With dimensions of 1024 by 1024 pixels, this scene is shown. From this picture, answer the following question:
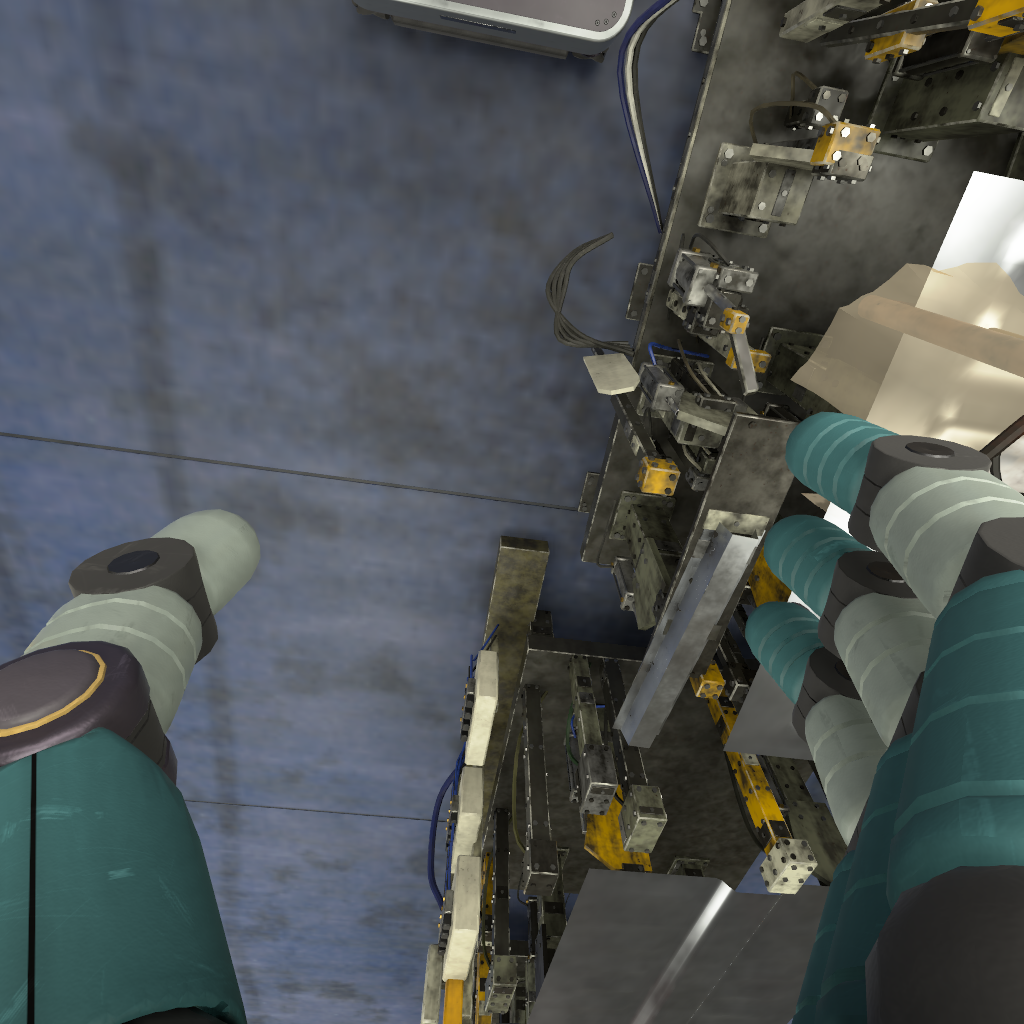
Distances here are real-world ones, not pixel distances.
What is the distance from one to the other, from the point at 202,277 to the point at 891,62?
1.572 m

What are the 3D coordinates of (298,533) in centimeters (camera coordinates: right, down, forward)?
(-69.6, 7.0, 185.5)

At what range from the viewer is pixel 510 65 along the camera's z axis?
1256 millimetres

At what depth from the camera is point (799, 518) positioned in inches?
7.68

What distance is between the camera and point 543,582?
1967mm

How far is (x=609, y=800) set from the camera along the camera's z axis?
140.8 centimetres

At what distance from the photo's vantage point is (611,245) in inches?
56.68

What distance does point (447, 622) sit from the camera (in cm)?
205.1

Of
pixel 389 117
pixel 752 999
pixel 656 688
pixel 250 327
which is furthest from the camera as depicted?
pixel 752 999

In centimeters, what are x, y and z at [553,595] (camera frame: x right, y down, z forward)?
(14.6, 29.3, 199.6)

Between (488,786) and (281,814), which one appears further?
(281,814)

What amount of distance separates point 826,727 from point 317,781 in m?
2.749

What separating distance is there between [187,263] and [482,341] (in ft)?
2.529

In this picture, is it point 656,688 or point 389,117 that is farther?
point 389,117

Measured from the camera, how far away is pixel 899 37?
742 millimetres

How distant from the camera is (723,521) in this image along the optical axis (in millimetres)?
1011

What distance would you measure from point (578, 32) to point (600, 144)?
12.99 inches

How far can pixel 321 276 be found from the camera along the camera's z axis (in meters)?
1.468

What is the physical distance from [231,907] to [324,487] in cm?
265.4

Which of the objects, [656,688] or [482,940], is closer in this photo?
[656,688]

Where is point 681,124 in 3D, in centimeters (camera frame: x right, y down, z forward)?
(39.1, -89.5, 131.4)

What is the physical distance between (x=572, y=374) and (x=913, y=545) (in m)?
1.533

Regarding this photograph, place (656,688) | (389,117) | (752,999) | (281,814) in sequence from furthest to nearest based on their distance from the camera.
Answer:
(281,814) > (752,999) > (389,117) > (656,688)
